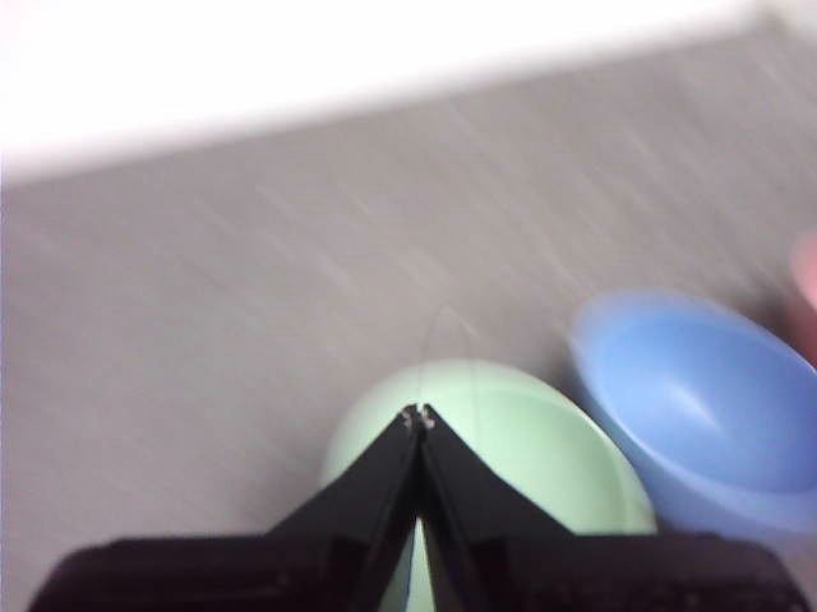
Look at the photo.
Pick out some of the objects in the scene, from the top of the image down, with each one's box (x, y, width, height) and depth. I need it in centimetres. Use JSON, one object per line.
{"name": "blue bowl", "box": [573, 289, 244, 255], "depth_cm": 39.9}
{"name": "green bowl", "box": [322, 360, 333, 252], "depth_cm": 35.4}

